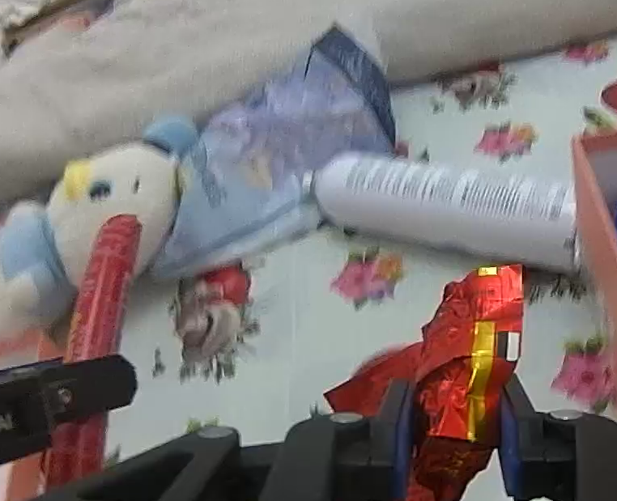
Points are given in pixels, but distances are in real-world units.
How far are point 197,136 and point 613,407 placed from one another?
42.1 centimetres

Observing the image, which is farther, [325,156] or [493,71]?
[493,71]

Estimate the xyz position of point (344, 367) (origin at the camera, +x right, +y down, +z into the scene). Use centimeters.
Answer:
(2.3, 7.8, 39.8)

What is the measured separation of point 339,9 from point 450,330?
58.2 cm

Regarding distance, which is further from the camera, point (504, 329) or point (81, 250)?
point (81, 250)

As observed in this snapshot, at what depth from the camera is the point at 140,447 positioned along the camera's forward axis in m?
0.41

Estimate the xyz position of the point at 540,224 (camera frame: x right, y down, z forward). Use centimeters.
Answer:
(14.6, -1.7, 36.0)

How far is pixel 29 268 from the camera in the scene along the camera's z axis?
0.48 meters

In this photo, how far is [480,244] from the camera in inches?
15.56

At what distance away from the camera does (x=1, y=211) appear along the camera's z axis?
0.77m

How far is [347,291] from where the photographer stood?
44.9cm

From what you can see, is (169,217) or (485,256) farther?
(169,217)

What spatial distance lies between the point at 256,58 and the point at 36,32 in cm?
143.8

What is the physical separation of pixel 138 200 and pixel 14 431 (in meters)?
0.37

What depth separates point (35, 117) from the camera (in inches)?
28.37

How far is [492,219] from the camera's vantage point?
38.0 centimetres

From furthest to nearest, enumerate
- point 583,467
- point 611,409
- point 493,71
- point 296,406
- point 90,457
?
point 493,71 → point 296,406 → point 611,409 → point 90,457 → point 583,467

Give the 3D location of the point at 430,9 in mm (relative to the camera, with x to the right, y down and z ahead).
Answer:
(121, -258, 594)

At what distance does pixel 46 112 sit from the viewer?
72.0 cm

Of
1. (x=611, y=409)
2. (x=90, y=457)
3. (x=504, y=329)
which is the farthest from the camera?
(x=611, y=409)

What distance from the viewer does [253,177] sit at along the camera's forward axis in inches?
20.28

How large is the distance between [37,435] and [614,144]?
1.025ft

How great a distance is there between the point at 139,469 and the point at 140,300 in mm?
464
